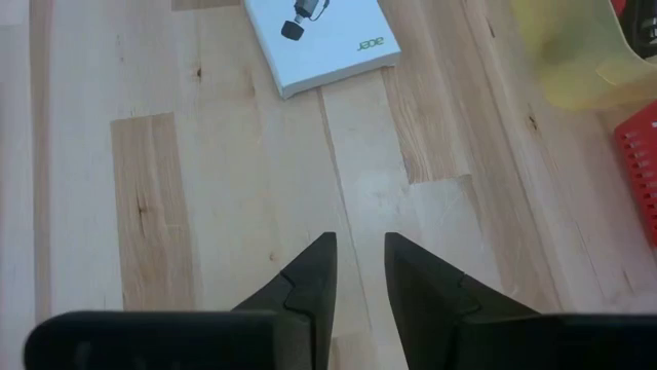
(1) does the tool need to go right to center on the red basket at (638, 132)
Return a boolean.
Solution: true
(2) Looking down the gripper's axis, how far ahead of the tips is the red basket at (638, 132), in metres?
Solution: 0.117
